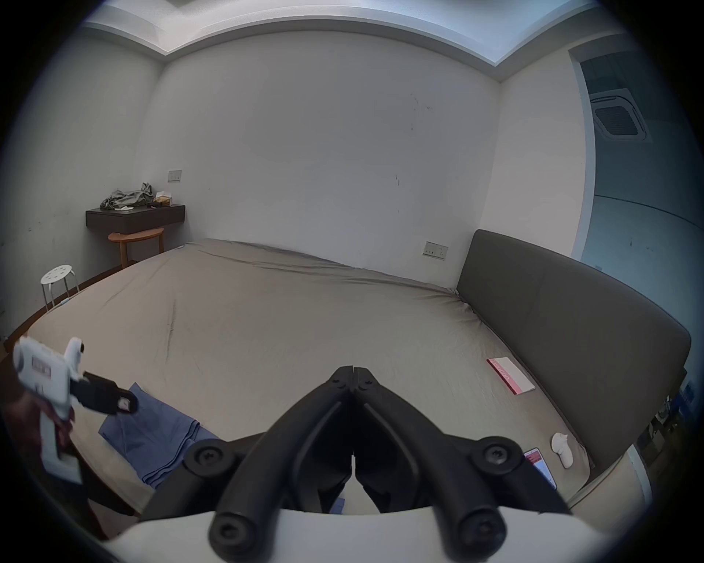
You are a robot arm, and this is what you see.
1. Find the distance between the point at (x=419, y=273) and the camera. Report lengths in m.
1.47
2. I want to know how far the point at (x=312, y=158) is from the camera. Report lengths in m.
1.20
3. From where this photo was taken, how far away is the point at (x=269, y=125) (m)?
1.10
